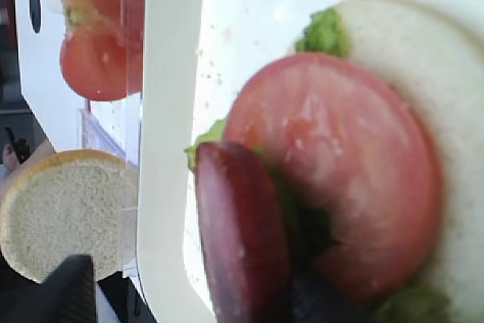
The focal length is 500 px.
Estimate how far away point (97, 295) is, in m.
0.421
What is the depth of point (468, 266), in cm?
10.7
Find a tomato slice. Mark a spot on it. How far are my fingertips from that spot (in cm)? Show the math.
Where the fingertips would meet: at (186, 294), depth ≈ 11.9 cm
Tomato slice: at (353, 153), depth ≈ 11.3 cm
Forward = object depth - fingertip depth = 11.3 - 11.9 = -0.6 cm
Right of the fingertips ≈ 3.8 cm
Down from the fingertips ≈ -3.4 cm
Straight-line distance = √(forward² + right² + down²) = √((-0.6)² + 3.8² + (-3.4)²) = 5.1 cm
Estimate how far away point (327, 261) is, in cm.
11.9
